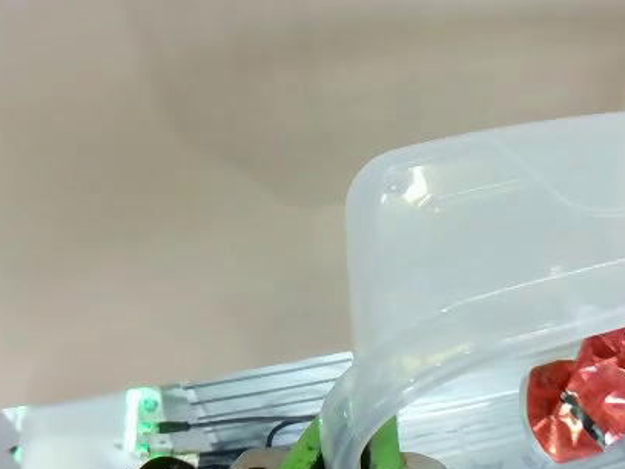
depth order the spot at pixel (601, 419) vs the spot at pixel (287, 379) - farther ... the spot at pixel (287, 379)
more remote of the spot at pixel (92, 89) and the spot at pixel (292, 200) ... the spot at pixel (292, 200)
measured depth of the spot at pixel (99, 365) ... 0.376 m
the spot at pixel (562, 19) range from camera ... 0.267 m
